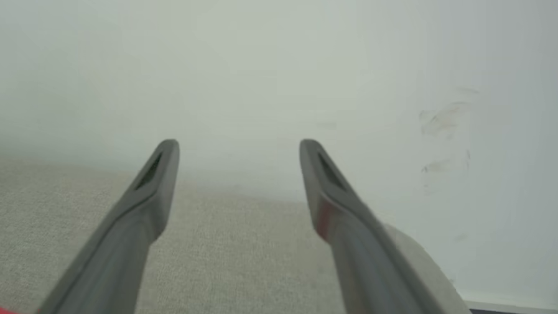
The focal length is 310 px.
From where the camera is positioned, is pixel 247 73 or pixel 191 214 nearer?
pixel 191 214

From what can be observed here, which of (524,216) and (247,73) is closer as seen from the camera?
(247,73)

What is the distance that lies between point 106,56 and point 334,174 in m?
0.517

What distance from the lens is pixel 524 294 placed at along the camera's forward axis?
0.755 m

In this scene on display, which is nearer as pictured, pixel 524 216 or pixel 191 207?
pixel 191 207

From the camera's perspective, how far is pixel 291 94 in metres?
0.520

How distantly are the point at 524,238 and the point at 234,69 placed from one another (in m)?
0.674

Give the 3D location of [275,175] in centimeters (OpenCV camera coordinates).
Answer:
(-0.9, 3.3, 58.5)

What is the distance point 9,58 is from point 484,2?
790 millimetres

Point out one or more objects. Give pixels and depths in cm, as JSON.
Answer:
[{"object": "faint smudges", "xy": [442, 122], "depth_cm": 56.1}]

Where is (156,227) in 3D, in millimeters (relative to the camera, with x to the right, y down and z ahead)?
(-34, 19, 82)

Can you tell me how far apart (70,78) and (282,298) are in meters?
0.495

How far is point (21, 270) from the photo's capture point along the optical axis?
0.224 metres

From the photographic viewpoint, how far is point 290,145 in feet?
1.839

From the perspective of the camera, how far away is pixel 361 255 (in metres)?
0.073

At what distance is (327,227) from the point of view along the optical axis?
88mm

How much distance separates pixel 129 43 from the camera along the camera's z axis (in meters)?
0.463

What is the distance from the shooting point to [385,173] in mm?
597
